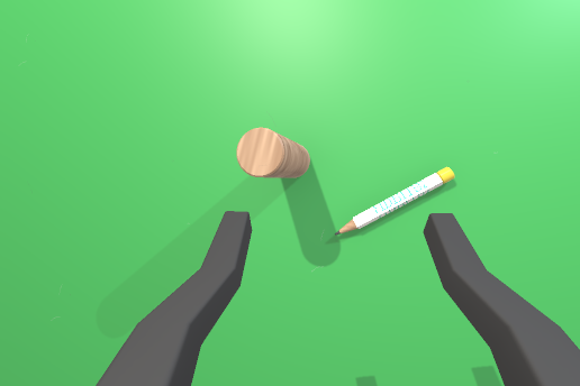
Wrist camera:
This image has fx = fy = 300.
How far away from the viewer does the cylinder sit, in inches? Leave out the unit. 6.5
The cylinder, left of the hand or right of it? left
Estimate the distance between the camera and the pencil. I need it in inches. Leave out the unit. 8.4
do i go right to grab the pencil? Yes.
